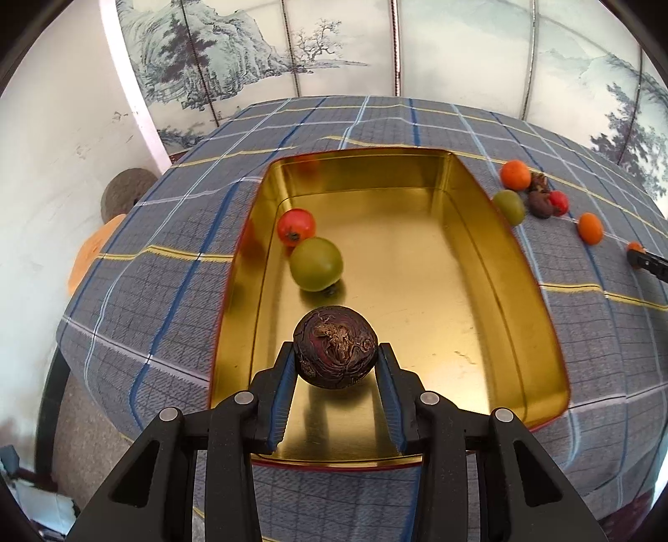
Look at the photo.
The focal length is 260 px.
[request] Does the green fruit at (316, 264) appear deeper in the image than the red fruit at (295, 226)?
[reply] no
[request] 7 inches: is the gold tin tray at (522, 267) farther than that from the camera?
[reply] no
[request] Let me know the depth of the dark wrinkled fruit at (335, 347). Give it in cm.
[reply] It's 10.5 centimeters away.
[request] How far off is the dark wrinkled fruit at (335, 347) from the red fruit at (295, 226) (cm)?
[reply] Close to 11.2 centimeters.
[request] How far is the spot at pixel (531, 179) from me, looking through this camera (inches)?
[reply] 8.7 inches, roughly.
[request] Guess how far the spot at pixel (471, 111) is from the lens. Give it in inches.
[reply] 16.9 inches or so.
